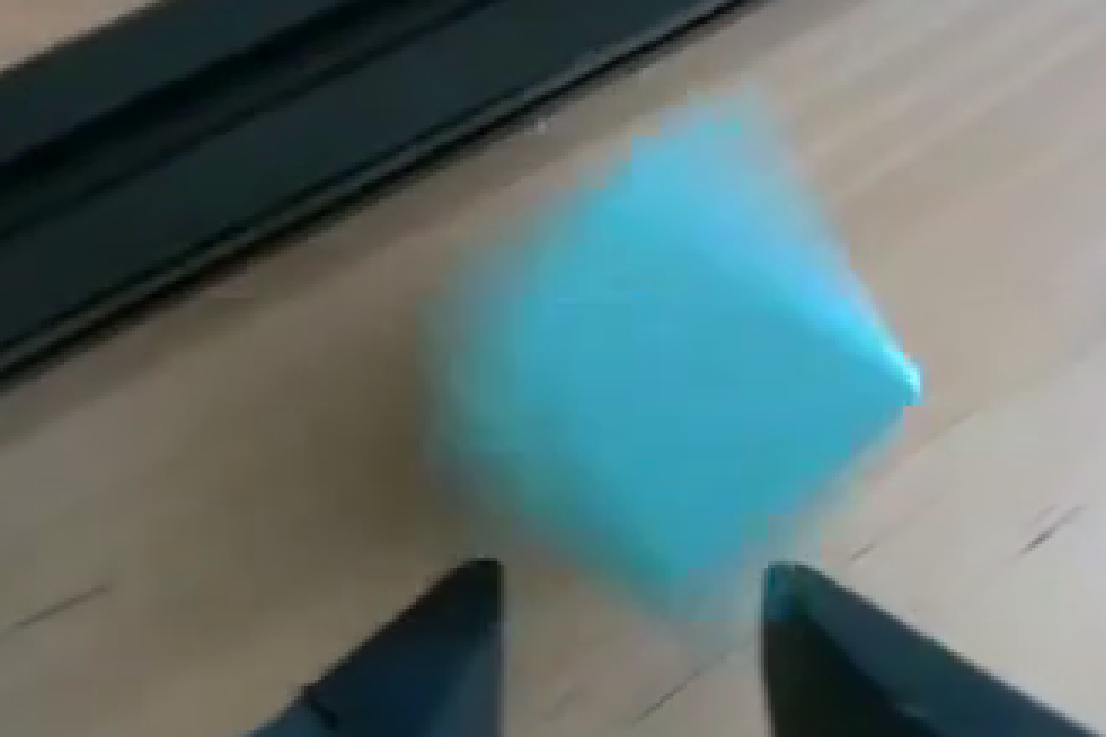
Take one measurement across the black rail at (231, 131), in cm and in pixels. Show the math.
Actual size ≈ 2.1 cm
Edges: (167, 0), (281, 231)
Size in the image = √((281 − 167)² + (231 − 0)²) = 258 px
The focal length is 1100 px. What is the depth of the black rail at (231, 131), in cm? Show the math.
Distance = focal length × actual size ÷ size in the image = 1100 × 2.1 ÷ 258 = 9.0 cm
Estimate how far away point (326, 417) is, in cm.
10.9
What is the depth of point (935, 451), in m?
0.124
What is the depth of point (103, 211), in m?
0.093
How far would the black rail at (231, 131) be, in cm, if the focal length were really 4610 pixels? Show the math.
Distance = focal length × actual size ÷ size in the image = 4610 × 2.1 ÷ 258 = 37.5 cm
